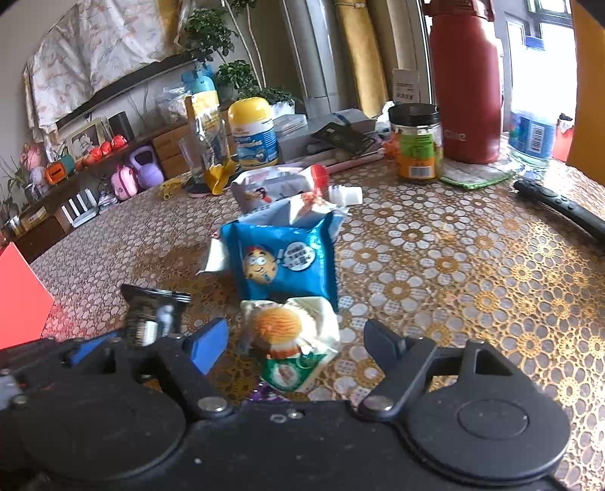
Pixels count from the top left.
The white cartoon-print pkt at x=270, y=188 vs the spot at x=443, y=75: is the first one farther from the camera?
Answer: No.
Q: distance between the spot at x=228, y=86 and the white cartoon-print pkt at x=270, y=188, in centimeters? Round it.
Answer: 151 centimeters.
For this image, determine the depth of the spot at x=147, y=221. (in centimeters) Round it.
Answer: 37 centimeters.
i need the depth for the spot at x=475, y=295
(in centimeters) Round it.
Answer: 17 centimeters.
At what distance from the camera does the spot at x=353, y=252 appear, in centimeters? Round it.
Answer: 23 centimeters.
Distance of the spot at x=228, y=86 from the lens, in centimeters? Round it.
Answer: 136 centimeters.
